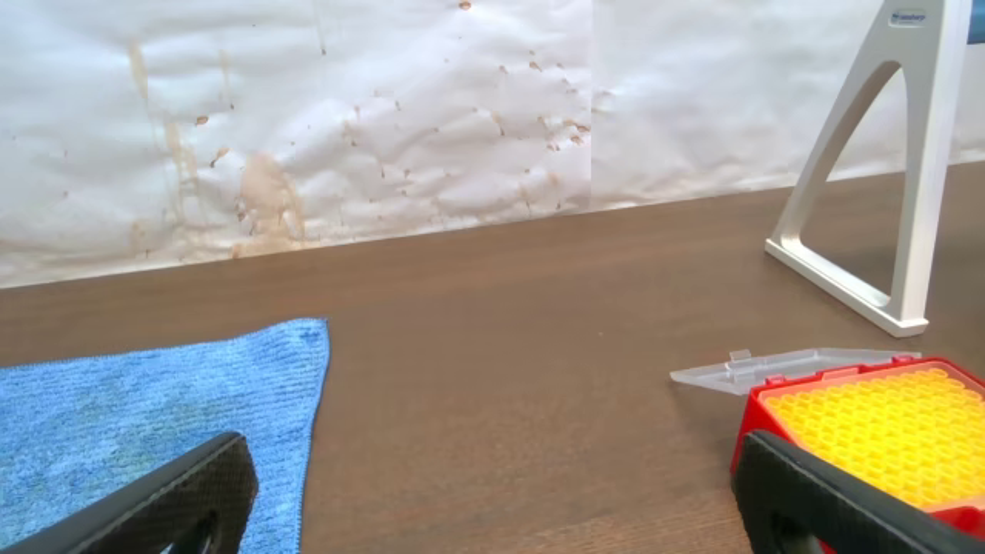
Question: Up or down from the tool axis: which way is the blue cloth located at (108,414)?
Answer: down

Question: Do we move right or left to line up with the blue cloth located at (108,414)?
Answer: left

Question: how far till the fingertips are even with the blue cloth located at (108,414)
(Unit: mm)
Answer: 188

